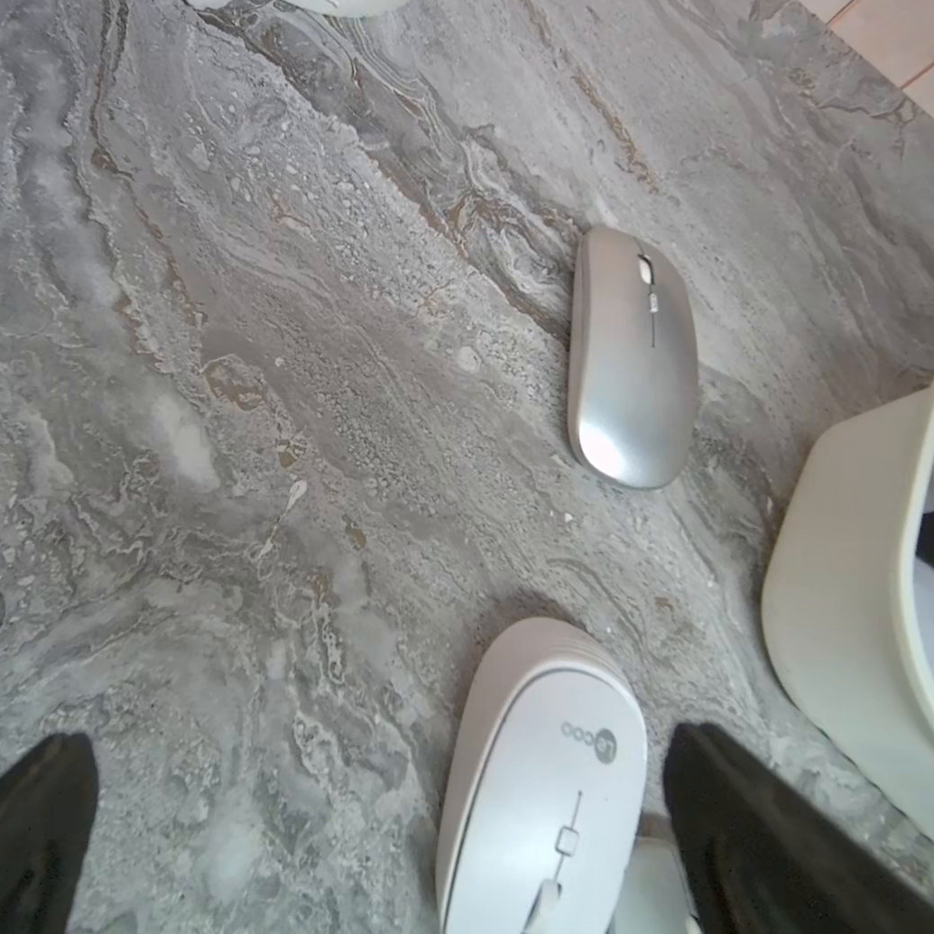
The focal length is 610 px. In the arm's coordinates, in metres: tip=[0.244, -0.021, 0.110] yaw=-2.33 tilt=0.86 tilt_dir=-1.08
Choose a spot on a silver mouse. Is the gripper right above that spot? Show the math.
Silver mouse: pixel (633, 334)
Spot straight below the gripper: (268, 692)
Gap right in the picture ≈ 0.134 m
Gap up in the picture ≈ 0.122 m
Picture right, in the arm's axes = (cos(yaw), sin(yaw)) = (cos(-2.33), sin(-2.33)) = (-0.688, -0.725)
Picture up, in the arm's axes = (-sin(yaw), cos(yaw)) = (0.725, -0.688)
Move = gap right × picture right + gap up × picture up = 0.134 × (-0.688, -0.725) + 0.122 × (0.725, -0.688) = (-0.004, -0.181) m
New position = tip + move = (0.244, -0.021) + (-0.004, -0.181) = (0.240, -0.202) m
Length of the move = √((-0.004)² + (-0.181)²) = 0.181 m
Lined up (within 0.02 m)? 0.181 ≥ 0.02, so no
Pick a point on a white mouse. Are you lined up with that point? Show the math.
White mouse: pixel (550, 766)
Spot straight below the gripper: (268, 692)
Gap right in the picture ≈ 0.077 m
Gap up in the picture ≈ -0.018 m
Picture right, in the arm's axes = (cos(yaw), sin(yaw)) = (cos(-2.33), sin(-2.33)) = (-0.688, -0.725)
Picture up, in the arm's axes = (-sin(yaw), cos(yaw)) = (0.725, -0.688)
Move = gap right × picture right + gap up × picture up = 0.077 × (-0.688, -0.725) + (-0.018) × (0.725, -0.688) = (-0.066, -0.043) m
New position = tip + move = (0.244, -0.021) + (-0.066, -0.043) = (0.178, -0.064) m
Length of the move = √((-0.066)² + (-0.043)²) = 0.079 m
Lined up (within 0.02 m)? 0.079 ≥ 0.02, so no
